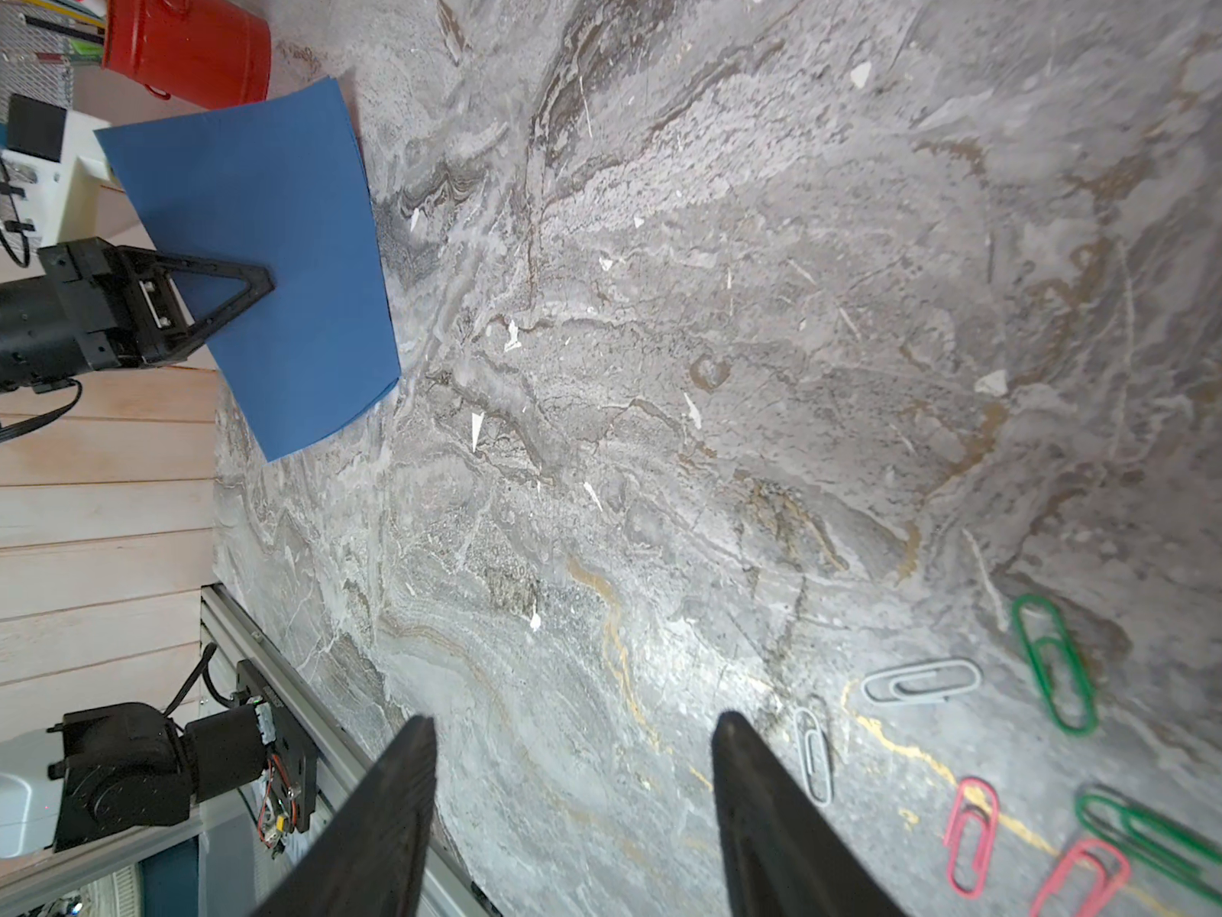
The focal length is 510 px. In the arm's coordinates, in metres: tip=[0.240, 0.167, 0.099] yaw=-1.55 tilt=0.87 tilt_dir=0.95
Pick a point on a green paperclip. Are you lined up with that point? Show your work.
Green paperclip: at (1062, 641)
Going straight down, the gripper lands at: (780, 629)
Error right in the image ≈ 0.064 m
Error up in the image ≈ 0.012 m (measured in the arm's xy plane; from this camera angle, the point appears below the landing spot)
Image right, in the arm's axes = (cos(yaw), sin(yaw)) = (cos(-1.55), sin(-1.55)) = (0.021, -1.000)
Image up, in the arm's axes = (-sin(yaw), cos(yaw)) = (1.000, 0.021)
Move = error right × image right + error up × image up = 0.064 × (0.021, -1.000) + 0.012 × (1.000, 0.021) = (0.013, -0.064) m
Target = tip + move = (0.240, 0.167) + (0.013, -0.064) = (0.253, 0.103) m
Distance to move = √(0.013² + (-0.064)²) = 0.065 m
Lined up (within 0.02 m)? 0.065 ≥ 0.02, so no
